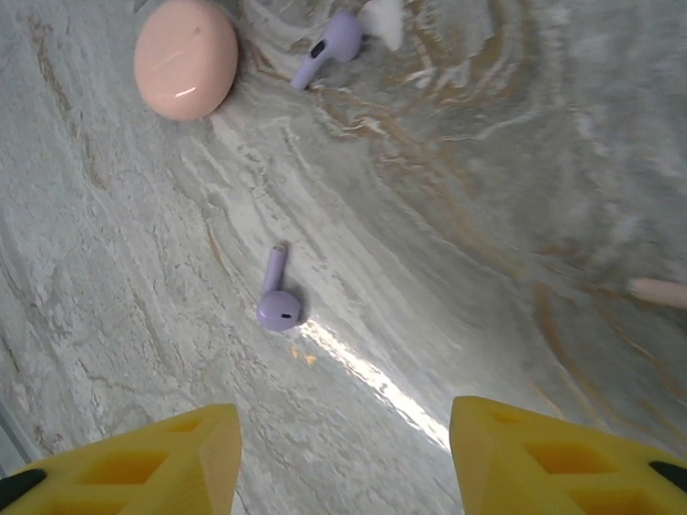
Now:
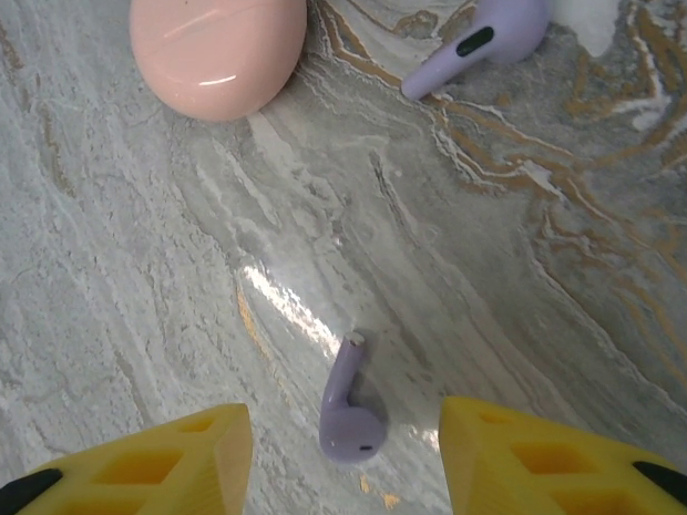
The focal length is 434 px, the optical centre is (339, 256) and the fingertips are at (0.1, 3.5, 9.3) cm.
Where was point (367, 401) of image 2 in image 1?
[291, 291]
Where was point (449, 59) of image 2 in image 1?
[309, 61]
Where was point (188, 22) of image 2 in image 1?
[165, 60]
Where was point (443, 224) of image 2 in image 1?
[324, 164]
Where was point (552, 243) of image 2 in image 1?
[385, 164]
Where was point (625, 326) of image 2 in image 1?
[429, 208]
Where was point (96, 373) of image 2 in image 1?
[122, 313]
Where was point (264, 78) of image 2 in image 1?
[213, 87]
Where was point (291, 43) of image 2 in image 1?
[228, 65]
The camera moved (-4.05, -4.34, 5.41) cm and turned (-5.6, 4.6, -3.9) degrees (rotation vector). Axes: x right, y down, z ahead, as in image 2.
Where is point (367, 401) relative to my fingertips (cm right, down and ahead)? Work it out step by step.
In image 1: (291, 291)
Lens distortion: small
Corrected for the turn = (291, 291) rotated by (5.6, -4.6, 3.9) degrees = (255, 244)
Parallax in y = 244 - 401 = -157 px
Pixels from centre = 244 - 256 = -12 px
Depth = (focal length * move down - pixels from centre * move ahead) / parallax = (434 * (-4.34) - (-12) * 5.41) / (-157) = (-1883.56 - (-64.92)) / (-157) = -1818.64 / (-157) = 11.6 cm
Right of the camera = (x - centre x) * depth / focal length = (367 - 339) * 11.6 / 434 = 0.7 cm
Down from the camera = (y - centre y) * depth / focal length = (401 - 256) * 11.6 / 434 = 3.9 cm
Offset = (right, down, depth) - fingertips = (0.7, 3.9, 11.6) - (0.1, 3.5, 9.3) = (0.6, 0.4, 2.3) cm
Between the fingers? no
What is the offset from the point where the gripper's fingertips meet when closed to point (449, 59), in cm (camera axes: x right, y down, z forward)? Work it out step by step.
In image 1: (309, 61)
Lens distortion: small
Corrected for the turn = (309, 61) rotated by (5.6, -4.6, 3.9) degrees = (287, 3)
Parallax in x = 287 - 449 = -162 px
Pixels from centre = 287 - 339 = -52 px
Depth = (focal length * move right - pixels from centre * move ahead) / parallax = (434 * (-4.05) - (-52) * 5.41) / (-162) = (-1757.7 - (-281.32)) / (-162) = -1476.38 / (-162) = 9.1 cm
Right of the camera = (x - centre x) * depth / focal length = (449 - 339) * 9.1 / 434 = 2.3 cm
Down from the camera = (y - centre y) * depth / focal length = (59 - 256) * 9.1 / 434 = -4.1 cm
Offset = (right, down, depth) - fingertips = (2.3, -4.1, 9.1) - (0.1, 3.5, 9.3) = (2.2, -7.6, -0.2) cm
Between the fingers? no
